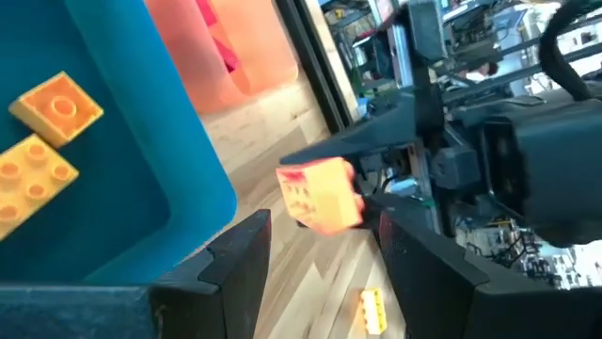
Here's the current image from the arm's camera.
Which side would I find the translucent orange bin located at (247, 31) on relative to my fingers, left or right?
=> left
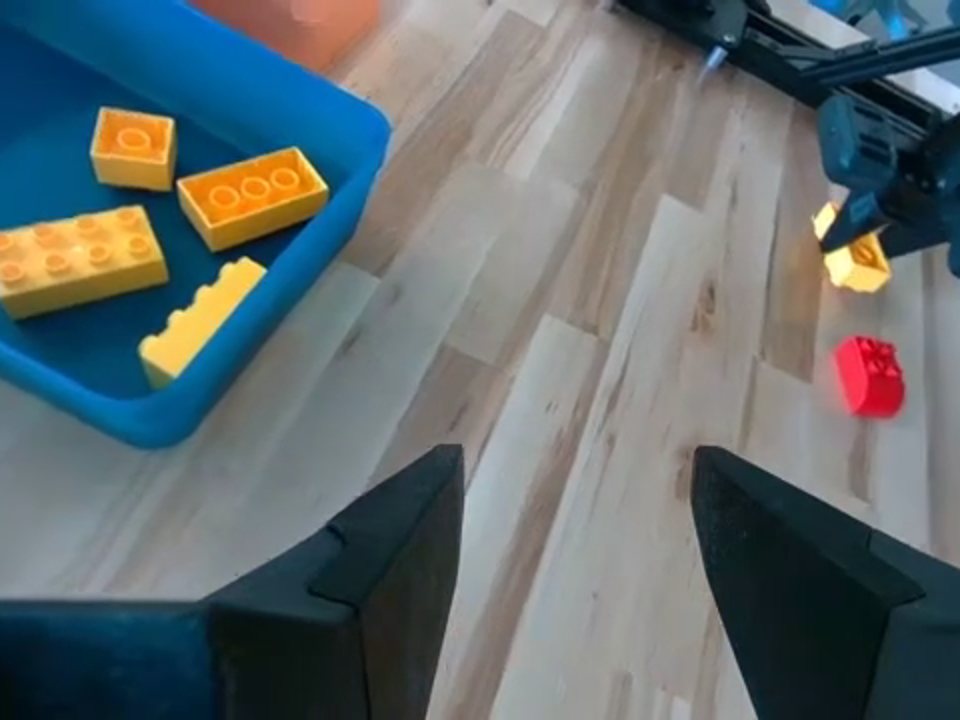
Which side would I find the red block on relative to my fingers, left or right?
=> right
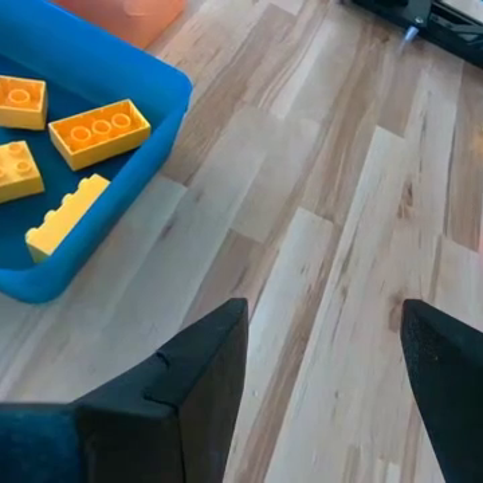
Which side would I find the pale orange bin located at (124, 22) on relative to my fingers, left or right?
=> left
